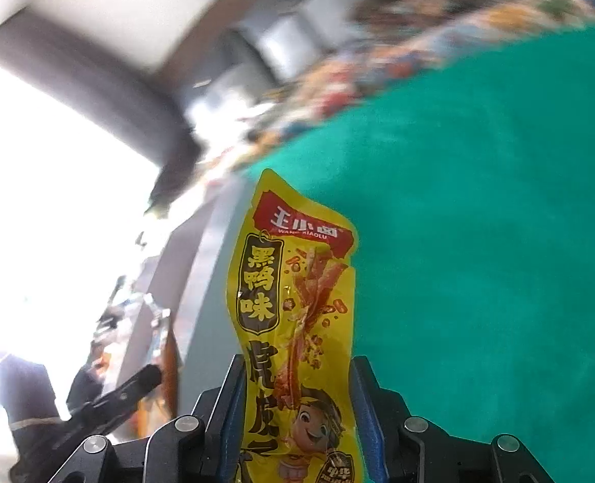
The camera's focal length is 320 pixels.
how far between the spot at pixel (280, 383) and the spot at pixel (261, 31)
Answer in meters.
1.441 m.
How far would I have to move to get from the spot at pixel (226, 242) to the spot at pixel (552, 218) in a straight line? Answer in meters.
0.388 m.
Find the distance between the spot at pixel (289, 117) and the spot at pixel (547, 339). Answer in meters.
1.020 m.
For this image, determine the depth of the spot at pixel (280, 383). Answer in meters.
0.108 m.
What's the camera's distance to the spot at pixel (138, 172)? Answer in meters.
1.967 m.
